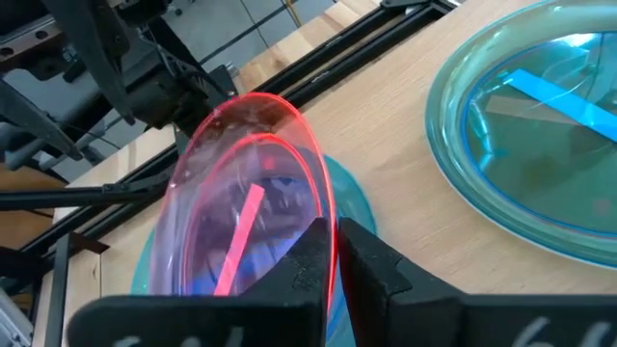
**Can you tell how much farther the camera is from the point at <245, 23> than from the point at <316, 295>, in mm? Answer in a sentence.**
Along the optical axis, the point at <245, 23> is offset behind the point at <316, 295> by 2287 millimeters.

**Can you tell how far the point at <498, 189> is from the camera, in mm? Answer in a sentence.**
Along the camera's viewing axis, the point at <498, 189> is 150 millimeters out.

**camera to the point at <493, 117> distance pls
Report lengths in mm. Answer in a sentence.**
Along the camera's viewing axis, the point at <493, 117> is 174 millimeters out.

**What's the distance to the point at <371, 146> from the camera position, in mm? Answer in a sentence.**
From where the picture was taken, the point at <371, 146> is about 198 millimeters away.

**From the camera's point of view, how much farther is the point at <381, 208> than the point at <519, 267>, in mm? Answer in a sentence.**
How much farther the point at <381, 208> is than the point at <519, 267> from the camera: 39 millimeters.

